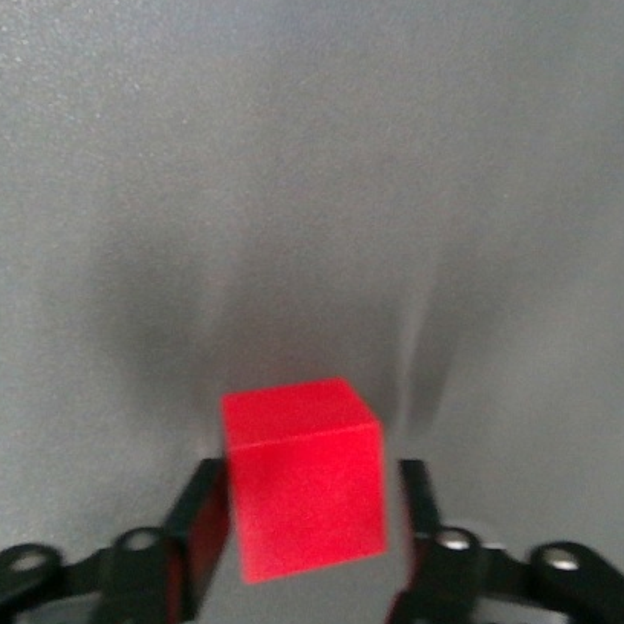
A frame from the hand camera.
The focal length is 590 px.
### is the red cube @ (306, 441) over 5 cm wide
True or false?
False

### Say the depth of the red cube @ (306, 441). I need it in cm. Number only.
13.4

